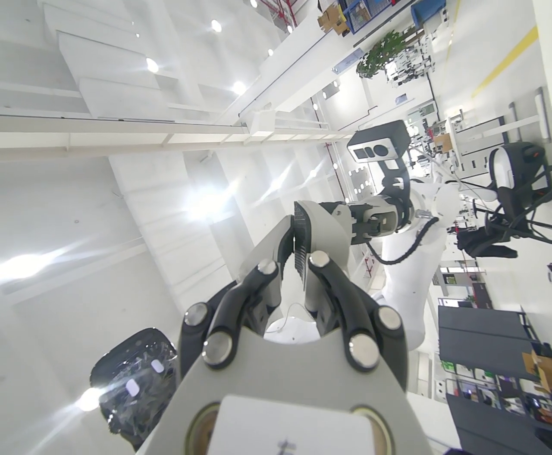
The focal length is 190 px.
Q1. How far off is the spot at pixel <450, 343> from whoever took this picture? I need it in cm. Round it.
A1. It's roughly 392 centimeters from the lens.

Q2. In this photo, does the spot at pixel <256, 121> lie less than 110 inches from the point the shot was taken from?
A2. No

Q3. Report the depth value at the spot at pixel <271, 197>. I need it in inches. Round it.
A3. Around 235 inches.

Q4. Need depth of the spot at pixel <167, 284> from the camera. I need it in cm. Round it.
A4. 422 centimeters.

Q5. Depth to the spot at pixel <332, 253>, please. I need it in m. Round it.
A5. 0.10 meters or so.

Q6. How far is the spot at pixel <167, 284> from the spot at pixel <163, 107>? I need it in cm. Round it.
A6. My estimate is 367 centimeters.

